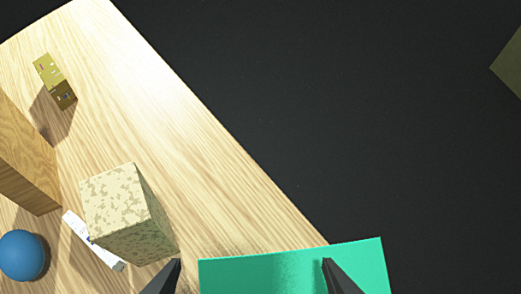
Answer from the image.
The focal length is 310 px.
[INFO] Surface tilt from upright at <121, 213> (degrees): 90
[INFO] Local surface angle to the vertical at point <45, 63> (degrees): 90
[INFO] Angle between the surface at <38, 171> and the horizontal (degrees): 90
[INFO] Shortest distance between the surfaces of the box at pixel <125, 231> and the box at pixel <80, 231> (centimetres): 1.1
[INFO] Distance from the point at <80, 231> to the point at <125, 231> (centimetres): 12.5
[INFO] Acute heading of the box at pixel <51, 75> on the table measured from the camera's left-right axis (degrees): 45
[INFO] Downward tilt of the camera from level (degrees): 60
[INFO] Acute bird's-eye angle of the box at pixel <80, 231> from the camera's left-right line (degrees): 34
